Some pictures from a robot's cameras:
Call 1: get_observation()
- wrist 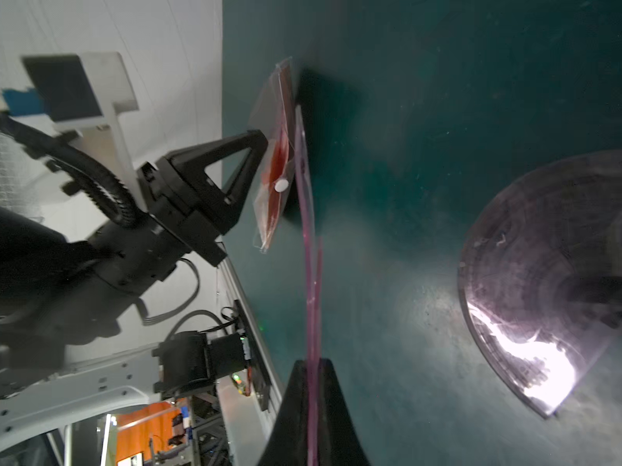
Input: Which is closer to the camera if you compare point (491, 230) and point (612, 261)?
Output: Point (612, 261).
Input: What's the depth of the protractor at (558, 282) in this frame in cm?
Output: 10.3 cm.
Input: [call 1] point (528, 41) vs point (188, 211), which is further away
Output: Point (188, 211).
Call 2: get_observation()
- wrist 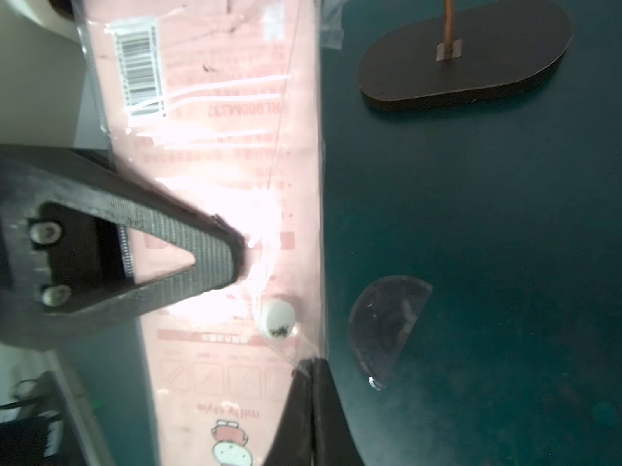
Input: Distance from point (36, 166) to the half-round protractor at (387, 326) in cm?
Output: 25.6 cm.
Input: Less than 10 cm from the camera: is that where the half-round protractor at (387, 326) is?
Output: No.
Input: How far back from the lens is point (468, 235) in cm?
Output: 25.5 cm.
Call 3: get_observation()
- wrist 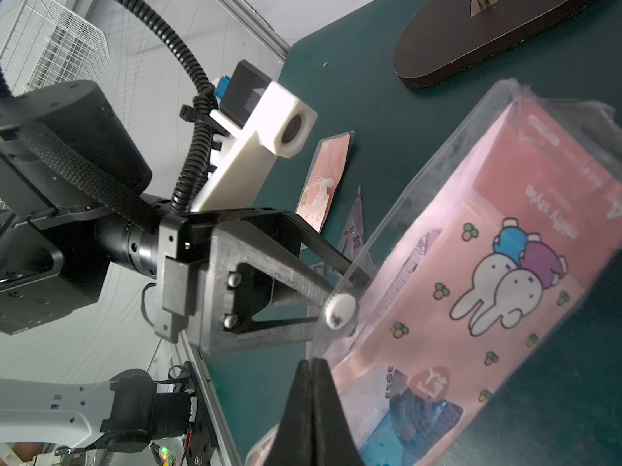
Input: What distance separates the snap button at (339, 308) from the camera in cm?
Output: 12.1 cm.
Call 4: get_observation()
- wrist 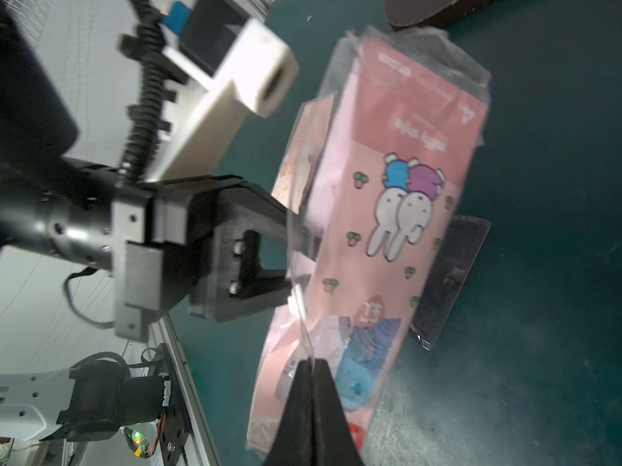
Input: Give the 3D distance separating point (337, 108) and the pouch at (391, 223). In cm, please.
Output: 5.3 cm.
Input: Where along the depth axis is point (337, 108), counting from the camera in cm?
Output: 11.2 cm.
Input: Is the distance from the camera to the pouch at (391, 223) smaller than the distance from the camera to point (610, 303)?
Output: Yes.
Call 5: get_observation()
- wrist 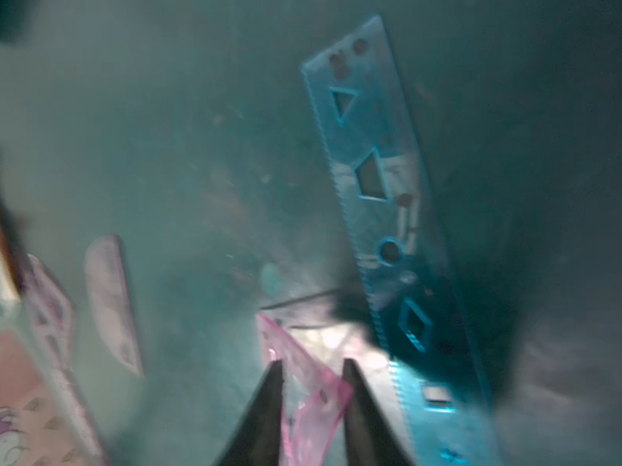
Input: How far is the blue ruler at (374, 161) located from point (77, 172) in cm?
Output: 22.8 cm.
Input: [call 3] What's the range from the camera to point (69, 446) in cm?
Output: 33.1 cm.
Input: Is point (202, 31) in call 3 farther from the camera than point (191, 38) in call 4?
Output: Yes.
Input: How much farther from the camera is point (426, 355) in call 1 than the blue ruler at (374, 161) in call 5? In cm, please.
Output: 6.1 cm.
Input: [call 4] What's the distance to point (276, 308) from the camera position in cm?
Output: 14.7 cm.
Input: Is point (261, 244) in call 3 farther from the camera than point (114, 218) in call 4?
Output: Yes.
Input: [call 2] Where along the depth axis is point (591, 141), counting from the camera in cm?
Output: 24.5 cm.
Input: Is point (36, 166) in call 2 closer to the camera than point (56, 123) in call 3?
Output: Yes.
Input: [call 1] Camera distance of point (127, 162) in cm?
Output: 16.0 cm.
